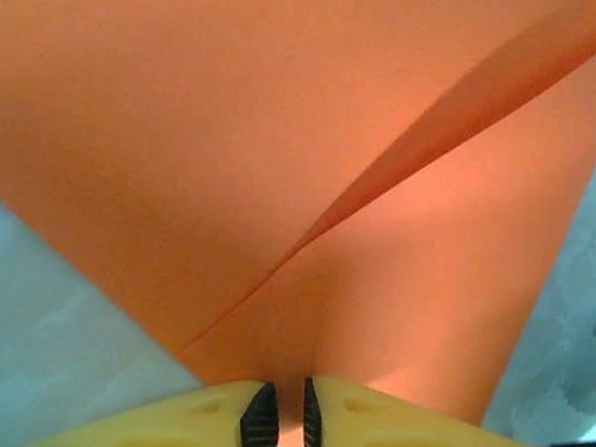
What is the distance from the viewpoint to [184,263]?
0.077m

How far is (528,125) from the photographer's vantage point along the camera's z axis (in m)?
0.101

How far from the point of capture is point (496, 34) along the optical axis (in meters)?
0.089

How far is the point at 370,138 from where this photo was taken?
8.5 centimetres

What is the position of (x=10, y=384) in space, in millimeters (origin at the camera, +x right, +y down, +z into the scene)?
(-38, 21, 71)

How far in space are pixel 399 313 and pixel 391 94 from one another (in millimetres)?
40

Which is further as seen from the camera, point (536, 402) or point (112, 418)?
point (536, 402)

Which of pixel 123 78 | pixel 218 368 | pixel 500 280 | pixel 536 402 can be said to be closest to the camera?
pixel 123 78

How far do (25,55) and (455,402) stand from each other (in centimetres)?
10.4

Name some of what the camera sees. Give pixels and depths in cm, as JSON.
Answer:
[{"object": "sheet", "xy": [256, 97], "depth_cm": 7.4}]

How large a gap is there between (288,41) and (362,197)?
1.09 inches

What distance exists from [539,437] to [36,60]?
143 millimetres

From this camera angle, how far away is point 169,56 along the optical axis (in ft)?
0.217

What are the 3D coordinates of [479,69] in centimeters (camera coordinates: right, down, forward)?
(3.0, -2.5, 9.1)

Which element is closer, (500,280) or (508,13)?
(508,13)

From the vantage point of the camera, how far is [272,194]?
80 mm

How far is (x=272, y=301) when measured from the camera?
0.282 feet

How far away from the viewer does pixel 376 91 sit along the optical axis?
0.271ft
